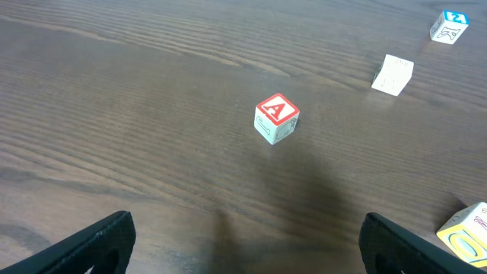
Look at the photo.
Input: Tell me how wide the white block seen at (x=394, y=73) is.
Output: 3.2 cm
Input: What's the depth of the white block seen at (x=394, y=73) in this frame?
Output: 26.2 cm
